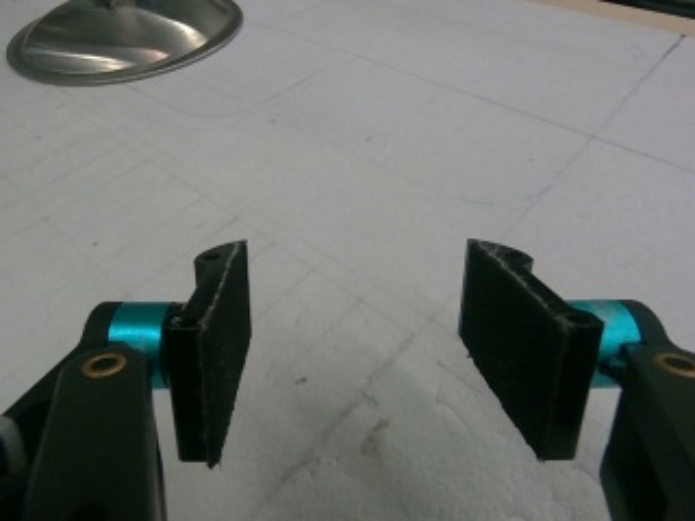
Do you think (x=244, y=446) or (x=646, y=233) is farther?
(x=646, y=233)

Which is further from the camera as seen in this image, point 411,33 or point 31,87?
point 411,33

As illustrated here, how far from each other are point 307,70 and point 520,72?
0.358 ft

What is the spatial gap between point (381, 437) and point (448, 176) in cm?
10.9

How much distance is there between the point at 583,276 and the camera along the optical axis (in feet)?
0.51

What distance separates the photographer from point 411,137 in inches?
8.17

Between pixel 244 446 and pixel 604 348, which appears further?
pixel 244 446

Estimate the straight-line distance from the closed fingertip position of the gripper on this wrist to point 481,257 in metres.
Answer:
0.03

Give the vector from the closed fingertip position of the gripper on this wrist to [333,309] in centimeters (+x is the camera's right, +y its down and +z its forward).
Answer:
(-0.4, 0.9, 3.4)

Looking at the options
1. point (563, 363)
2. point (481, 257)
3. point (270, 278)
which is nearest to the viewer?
point (563, 363)

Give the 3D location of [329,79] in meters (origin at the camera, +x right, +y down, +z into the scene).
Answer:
(-0.010, -0.094, 0.245)

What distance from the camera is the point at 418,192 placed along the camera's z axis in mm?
183

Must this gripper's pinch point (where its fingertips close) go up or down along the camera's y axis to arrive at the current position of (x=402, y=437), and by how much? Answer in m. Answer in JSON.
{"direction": "down", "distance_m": 0.038}

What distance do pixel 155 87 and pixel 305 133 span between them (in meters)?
0.09

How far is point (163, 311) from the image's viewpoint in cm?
7.7

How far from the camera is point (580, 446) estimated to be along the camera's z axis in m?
0.11

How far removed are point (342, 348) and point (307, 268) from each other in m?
0.03

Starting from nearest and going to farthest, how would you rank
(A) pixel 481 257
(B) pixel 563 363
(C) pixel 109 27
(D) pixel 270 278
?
(B) pixel 563 363 → (A) pixel 481 257 → (D) pixel 270 278 → (C) pixel 109 27

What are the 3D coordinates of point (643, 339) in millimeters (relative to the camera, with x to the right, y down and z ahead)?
(45, 12, 77)

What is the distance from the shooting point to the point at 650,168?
19.3 centimetres

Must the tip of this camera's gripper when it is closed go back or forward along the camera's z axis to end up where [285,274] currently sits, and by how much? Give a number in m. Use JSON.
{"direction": "forward", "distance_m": 0.043}

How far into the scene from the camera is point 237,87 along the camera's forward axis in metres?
0.24

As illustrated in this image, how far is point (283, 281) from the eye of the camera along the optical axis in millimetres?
154

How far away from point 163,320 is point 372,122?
0.17m

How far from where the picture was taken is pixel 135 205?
7.02 inches

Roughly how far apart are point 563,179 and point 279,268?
11.6 cm

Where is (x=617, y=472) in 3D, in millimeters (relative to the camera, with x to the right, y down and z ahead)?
(39, 31, 71)
